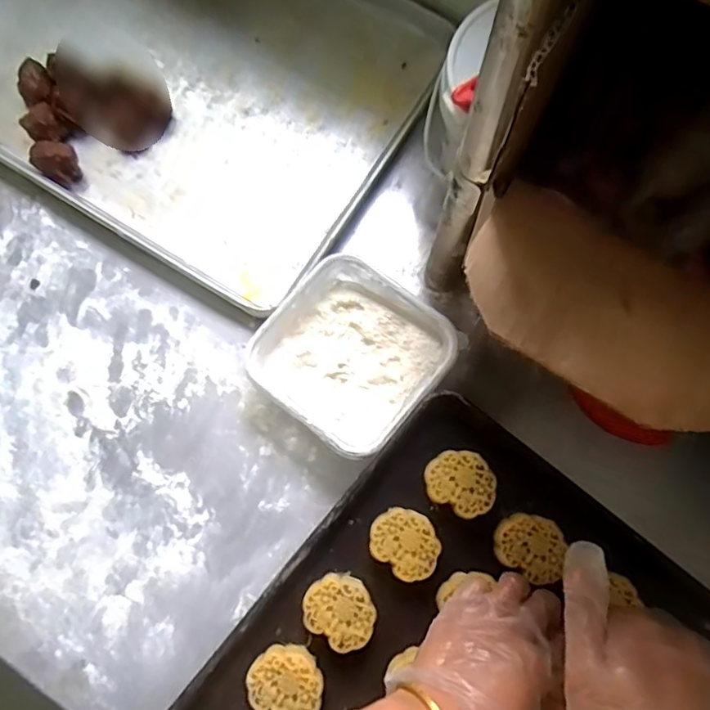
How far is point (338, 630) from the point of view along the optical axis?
47.9 cm

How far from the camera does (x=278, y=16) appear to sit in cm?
70.5

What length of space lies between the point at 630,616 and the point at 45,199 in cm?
66.0

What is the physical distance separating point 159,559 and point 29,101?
1.657 ft

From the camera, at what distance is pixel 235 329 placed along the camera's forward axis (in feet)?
2.011

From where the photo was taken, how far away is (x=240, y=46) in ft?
2.282

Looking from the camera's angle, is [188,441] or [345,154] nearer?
[188,441]

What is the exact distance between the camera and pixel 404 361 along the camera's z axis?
573mm

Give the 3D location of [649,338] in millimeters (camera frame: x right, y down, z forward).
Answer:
(135, -8, 274)

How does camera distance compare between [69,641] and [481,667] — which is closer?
[481,667]

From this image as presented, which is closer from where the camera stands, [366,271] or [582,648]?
[582,648]

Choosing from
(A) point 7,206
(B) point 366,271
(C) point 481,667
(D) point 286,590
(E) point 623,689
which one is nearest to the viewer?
(E) point 623,689

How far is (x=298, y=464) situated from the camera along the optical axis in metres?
0.582

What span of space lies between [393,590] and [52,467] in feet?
1.147

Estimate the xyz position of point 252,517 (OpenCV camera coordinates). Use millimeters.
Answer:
(-99, 156, 571)

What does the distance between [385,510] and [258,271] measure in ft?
0.921

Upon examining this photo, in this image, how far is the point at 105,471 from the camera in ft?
1.911

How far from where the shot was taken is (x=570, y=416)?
59.3 cm

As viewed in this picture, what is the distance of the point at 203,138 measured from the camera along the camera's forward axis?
2.156 feet

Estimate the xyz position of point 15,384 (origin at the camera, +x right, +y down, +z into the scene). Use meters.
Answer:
(-0.344, 0.030, 0.602)

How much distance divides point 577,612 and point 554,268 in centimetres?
23.1

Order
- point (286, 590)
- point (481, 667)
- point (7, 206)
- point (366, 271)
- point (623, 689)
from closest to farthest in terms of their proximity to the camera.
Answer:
point (623, 689), point (481, 667), point (286, 590), point (366, 271), point (7, 206)

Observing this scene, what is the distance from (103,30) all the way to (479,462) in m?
0.622
